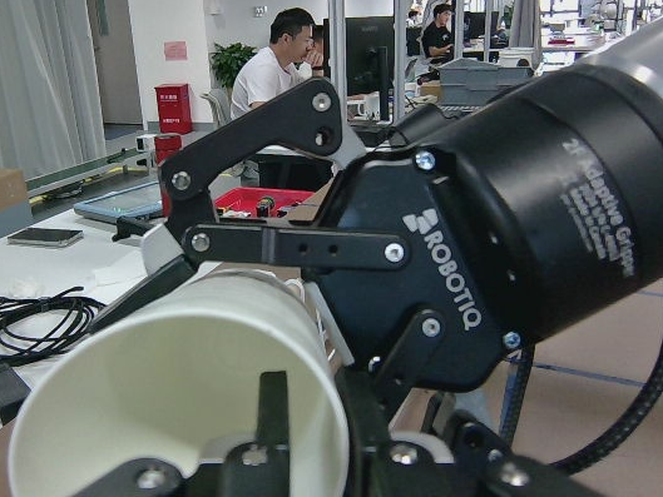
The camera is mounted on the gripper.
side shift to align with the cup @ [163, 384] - Left by 2.0 inches.
